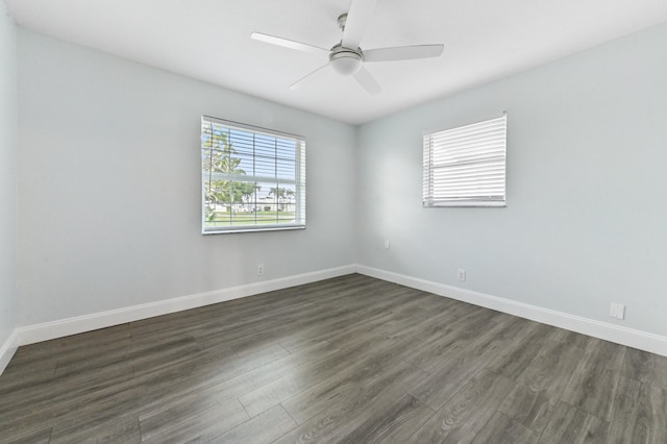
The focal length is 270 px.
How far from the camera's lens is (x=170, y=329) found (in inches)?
94.4

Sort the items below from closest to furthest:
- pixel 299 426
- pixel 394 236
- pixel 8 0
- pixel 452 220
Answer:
pixel 299 426
pixel 8 0
pixel 452 220
pixel 394 236

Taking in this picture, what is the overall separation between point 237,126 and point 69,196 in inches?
66.9

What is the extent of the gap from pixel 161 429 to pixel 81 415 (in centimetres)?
49

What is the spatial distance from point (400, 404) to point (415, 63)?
9.06 feet

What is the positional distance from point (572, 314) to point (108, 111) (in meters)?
4.60

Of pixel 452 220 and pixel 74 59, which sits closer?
pixel 74 59

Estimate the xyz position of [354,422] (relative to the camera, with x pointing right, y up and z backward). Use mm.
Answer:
(109, -1021, -1355)

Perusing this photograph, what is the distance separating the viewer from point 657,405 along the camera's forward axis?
4.86ft

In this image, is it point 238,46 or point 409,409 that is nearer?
point 409,409

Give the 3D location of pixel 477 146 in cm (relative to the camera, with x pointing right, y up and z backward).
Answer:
(165, 86, -304)

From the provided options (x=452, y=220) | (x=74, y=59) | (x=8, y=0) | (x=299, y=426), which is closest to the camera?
(x=299, y=426)

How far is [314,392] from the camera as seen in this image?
1.58 metres

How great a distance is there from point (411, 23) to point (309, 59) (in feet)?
3.12

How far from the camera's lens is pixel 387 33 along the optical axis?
212 cm

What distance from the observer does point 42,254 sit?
7.16 feet

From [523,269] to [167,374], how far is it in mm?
3225

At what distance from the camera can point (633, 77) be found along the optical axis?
2115mm

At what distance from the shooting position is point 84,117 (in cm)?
232

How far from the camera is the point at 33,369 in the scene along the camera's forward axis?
1791mm

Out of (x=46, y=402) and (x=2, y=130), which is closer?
(x=46, y=402)

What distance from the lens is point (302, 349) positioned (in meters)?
2.08

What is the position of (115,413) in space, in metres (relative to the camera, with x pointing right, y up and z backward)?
(-1.16, -1.01, -1.41)
